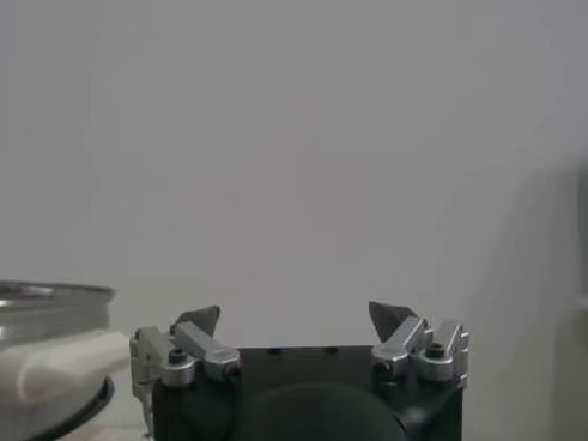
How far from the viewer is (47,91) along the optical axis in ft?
2.056

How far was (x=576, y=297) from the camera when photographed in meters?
0.625

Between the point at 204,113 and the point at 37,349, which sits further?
the point at 204,113

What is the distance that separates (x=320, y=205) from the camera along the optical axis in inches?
24.74

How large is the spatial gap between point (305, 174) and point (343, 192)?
6.6 centimetres

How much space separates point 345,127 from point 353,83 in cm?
7.7

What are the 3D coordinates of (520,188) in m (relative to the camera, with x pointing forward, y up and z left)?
(0.647, 0.051, -0.368)

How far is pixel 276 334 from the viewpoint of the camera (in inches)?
23.66

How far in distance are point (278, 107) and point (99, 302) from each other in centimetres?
45.9

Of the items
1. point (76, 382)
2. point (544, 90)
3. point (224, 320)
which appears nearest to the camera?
point (76, 382)

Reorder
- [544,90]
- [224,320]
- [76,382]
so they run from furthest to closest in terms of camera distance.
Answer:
1. [544,90]
2. [224,320]
3. [76,382]

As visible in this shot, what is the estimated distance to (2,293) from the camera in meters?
0.373

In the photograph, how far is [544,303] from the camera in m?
0.622

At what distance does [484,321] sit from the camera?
615 mm

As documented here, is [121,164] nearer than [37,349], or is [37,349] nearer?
[37,349]

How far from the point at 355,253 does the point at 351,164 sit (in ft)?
0.466

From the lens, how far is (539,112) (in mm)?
665

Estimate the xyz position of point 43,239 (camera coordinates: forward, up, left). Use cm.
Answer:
(60.6, -2.9, 39.3)

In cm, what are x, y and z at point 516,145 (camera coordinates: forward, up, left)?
(65.6, 12.3, -36.6)

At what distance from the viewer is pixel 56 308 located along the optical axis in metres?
0.217

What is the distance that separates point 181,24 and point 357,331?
56.7cm

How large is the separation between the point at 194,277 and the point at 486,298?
458mm

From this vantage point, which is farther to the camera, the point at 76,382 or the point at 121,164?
the point at 121,164
